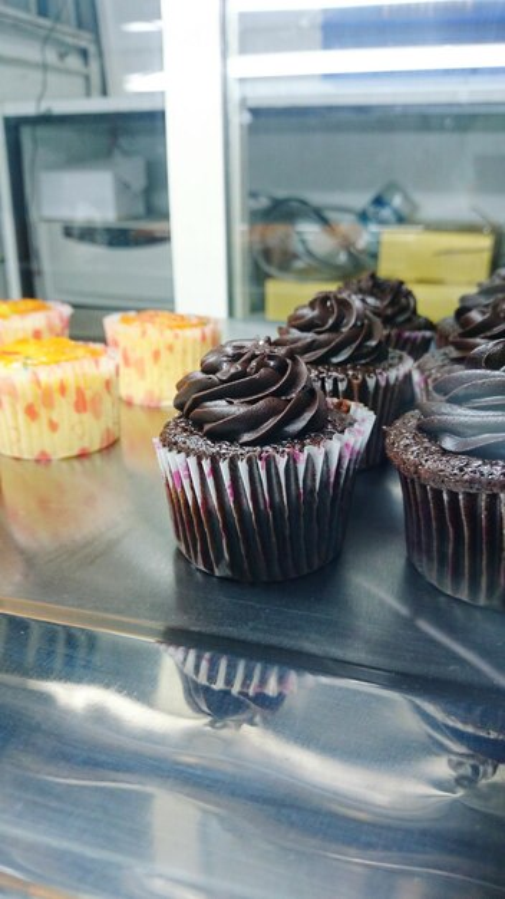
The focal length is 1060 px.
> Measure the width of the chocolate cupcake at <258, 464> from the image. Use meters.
About 0.076 metres
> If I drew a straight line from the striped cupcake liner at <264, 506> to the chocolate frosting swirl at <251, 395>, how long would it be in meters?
About 0.036 metres
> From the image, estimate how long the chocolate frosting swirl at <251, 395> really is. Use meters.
About 0.048 metres
